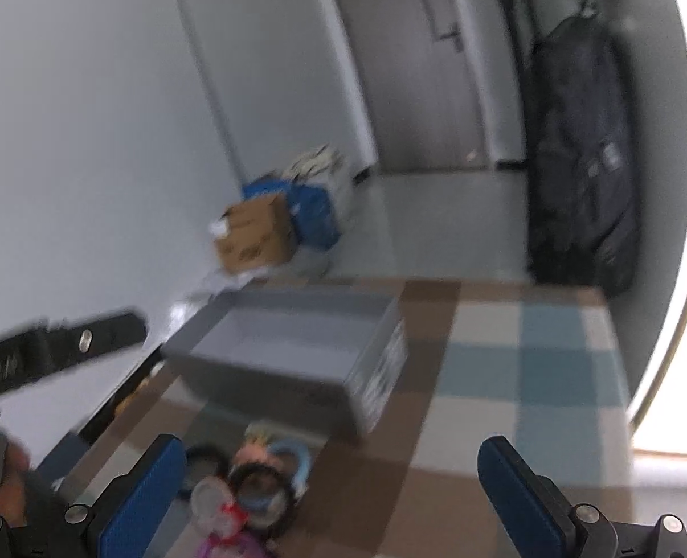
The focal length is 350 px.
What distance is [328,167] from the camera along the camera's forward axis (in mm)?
1538

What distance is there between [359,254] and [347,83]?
1602 mm

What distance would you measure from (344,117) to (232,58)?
110.3 cm

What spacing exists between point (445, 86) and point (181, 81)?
1.741m

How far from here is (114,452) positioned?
0.813 feet

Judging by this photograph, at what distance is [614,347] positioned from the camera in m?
0.229

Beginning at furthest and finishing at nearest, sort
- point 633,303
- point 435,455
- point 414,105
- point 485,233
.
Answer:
point 414,105
point 485,233
point 633,303
point 435,455

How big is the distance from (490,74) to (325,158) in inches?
56.02

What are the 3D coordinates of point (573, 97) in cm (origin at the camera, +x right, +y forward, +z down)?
(27.5, 31.9, -23.5)

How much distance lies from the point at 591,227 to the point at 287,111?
1.727 m

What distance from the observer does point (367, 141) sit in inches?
100.98

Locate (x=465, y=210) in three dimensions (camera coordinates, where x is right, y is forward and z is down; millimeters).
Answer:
(618, 1711, -366)

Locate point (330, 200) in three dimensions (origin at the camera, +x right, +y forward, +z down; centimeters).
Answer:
(-5.9, 158.6, -36.3)

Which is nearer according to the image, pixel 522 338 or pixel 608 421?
pixel 608 421

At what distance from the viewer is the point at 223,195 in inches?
53.67

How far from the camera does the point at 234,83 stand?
1.397 m

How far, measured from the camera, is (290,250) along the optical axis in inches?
51.11

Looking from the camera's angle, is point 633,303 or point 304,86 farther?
point 304,86

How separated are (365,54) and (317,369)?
101.95 inches

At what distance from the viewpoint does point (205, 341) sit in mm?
317

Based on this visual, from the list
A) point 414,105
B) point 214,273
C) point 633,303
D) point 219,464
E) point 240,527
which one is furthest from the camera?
point 414,105

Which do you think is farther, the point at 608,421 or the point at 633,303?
the point at 633,303

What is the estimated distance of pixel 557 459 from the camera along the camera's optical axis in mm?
167
